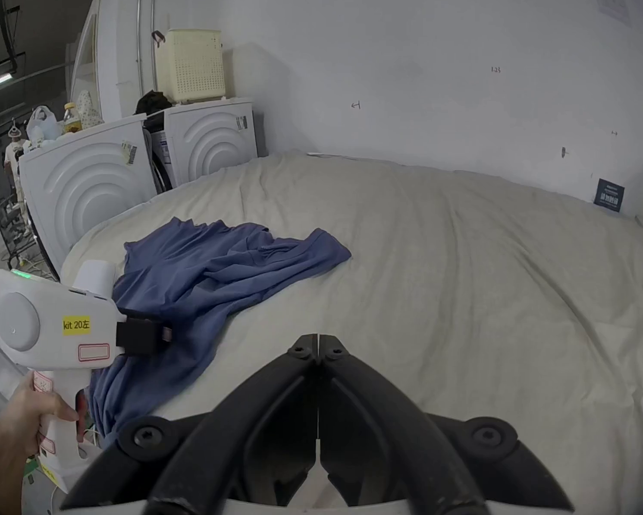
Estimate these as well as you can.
**closer to camera: the pale laundry basket or the spot at (487,69)?**
the spot at (487,69)

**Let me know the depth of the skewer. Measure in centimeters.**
no skewer visible

**Who's farther from the camera here, the spot at (485,221) or the spot at (411,129)?**
the spot at (411,129)

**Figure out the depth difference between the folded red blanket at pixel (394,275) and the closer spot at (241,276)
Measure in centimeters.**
not in view

